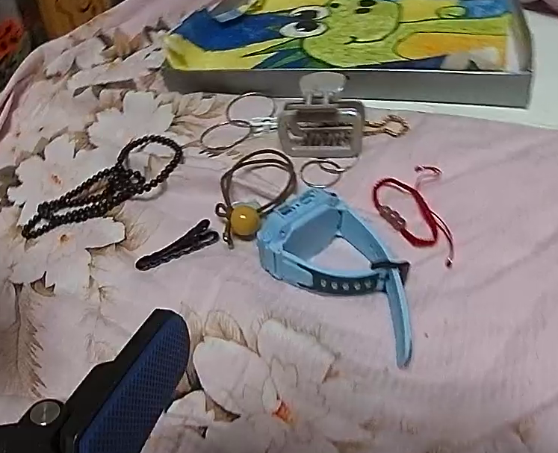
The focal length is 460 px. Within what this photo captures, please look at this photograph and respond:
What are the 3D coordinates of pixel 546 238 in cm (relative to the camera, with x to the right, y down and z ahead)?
(15.6, 1.0, 23.9)

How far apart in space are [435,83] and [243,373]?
0.27 m

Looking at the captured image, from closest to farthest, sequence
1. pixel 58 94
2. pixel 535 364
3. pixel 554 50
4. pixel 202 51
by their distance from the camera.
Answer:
pixel 535 364
pixel 554 50
pixel 58 94
pixel 202 51

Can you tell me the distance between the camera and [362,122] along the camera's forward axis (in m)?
0.31

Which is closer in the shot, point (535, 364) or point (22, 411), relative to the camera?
point (535, 364)

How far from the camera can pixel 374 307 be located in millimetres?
235

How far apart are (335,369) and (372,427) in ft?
0.11

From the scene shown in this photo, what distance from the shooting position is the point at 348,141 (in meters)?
0.33

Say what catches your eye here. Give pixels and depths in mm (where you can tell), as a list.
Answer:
- shallow grey tray (346, 97)
- yellow bead (245, 218): 280 mm
- red string bracelet (409, 213)
- blue watch (331, 242): 270 mm
- black hair clip (178, 248): 291 mm

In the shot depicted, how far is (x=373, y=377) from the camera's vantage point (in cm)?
20.7

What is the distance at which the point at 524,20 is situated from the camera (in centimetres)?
36.8

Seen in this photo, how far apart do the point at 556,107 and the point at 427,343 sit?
253 mm

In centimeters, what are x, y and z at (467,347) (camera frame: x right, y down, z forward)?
(8.9, 6.1, 20.6)

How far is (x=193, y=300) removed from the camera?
0.26 m

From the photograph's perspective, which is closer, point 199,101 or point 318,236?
point 318,236

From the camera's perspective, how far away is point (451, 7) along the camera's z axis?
47.0 cm

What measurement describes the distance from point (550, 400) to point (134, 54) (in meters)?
0.55

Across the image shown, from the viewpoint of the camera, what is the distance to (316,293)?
24.8 cm
